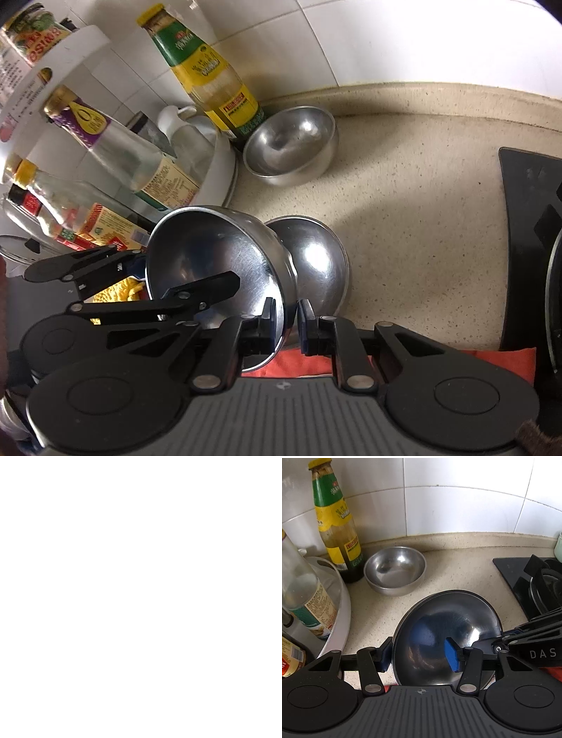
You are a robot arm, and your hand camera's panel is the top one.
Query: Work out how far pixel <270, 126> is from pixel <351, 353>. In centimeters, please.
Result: About 30.9cm
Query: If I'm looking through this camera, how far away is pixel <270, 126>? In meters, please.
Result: About 0.317m
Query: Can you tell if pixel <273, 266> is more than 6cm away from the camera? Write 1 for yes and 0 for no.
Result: 1
